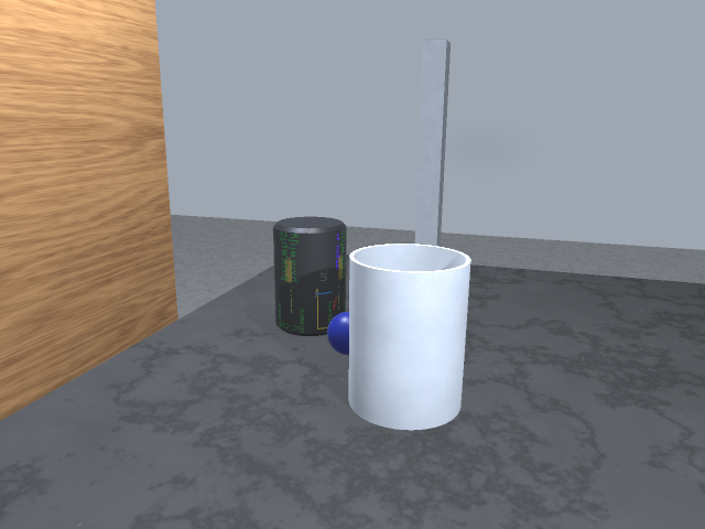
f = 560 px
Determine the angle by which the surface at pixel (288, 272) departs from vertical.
~0 deg
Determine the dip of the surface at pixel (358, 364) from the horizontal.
~90 deg
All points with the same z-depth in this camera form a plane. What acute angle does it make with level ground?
~75 deg
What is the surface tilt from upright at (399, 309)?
~0 deg
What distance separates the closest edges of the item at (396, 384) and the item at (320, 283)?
~7 centimetres
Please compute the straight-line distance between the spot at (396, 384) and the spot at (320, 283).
~18 centimetres
